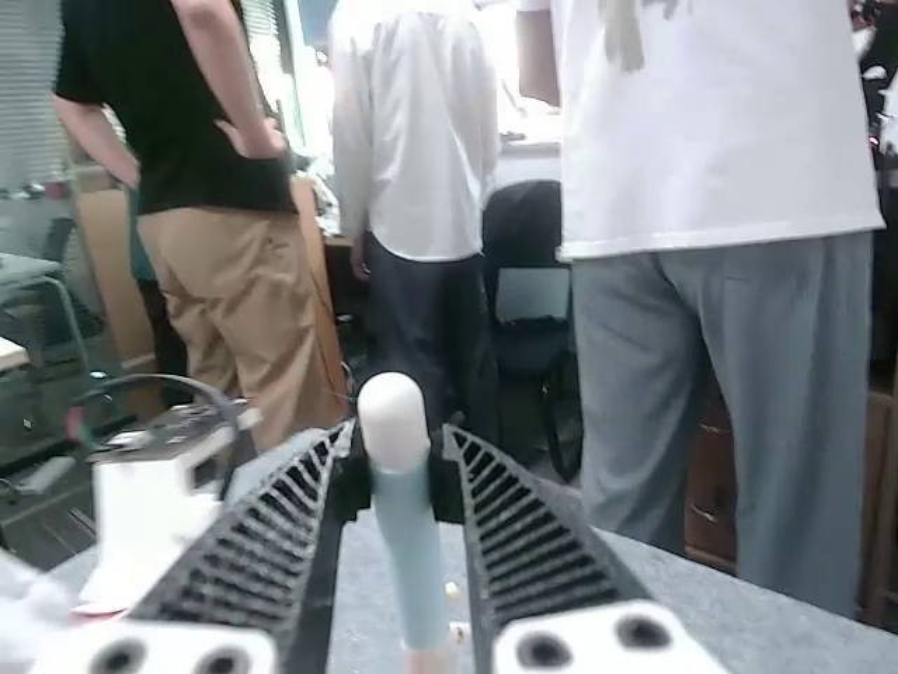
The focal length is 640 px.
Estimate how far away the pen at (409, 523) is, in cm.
13.7
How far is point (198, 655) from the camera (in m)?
0.07
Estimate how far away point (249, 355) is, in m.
1.16
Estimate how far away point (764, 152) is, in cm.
55.1
